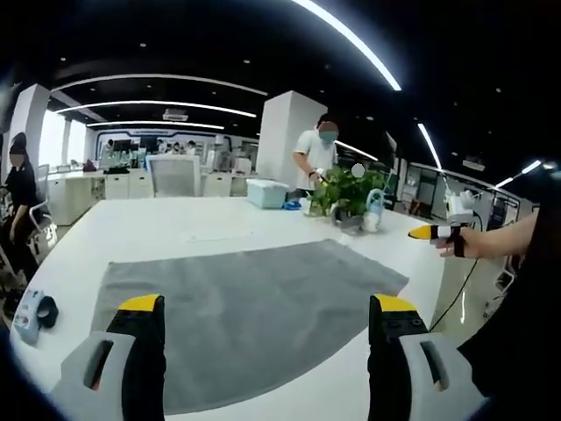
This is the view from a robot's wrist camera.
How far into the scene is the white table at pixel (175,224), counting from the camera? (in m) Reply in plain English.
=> The white table at pixel (175,224) lies at roughly 0.60 m from the camera.
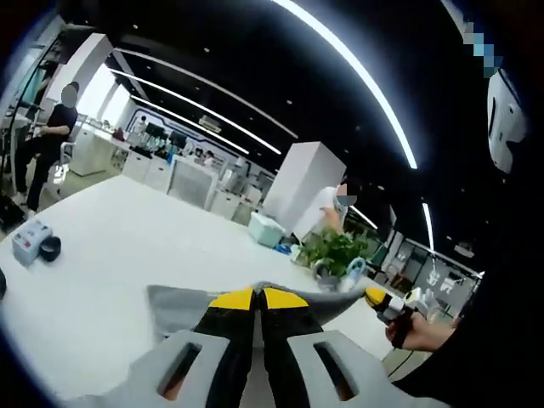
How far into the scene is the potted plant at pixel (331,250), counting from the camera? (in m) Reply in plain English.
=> The potted plant at pixel (331,250) lies at roughly 0.88 m from the camera.
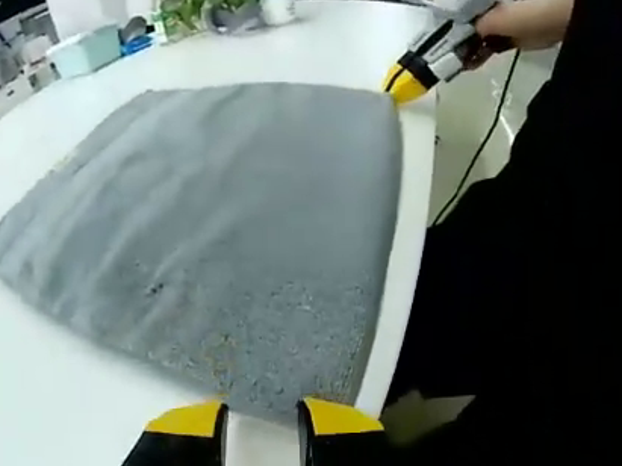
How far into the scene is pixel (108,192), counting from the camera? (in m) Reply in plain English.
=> Pixel (108,192) lies at roughly 0.23 m from the camera.
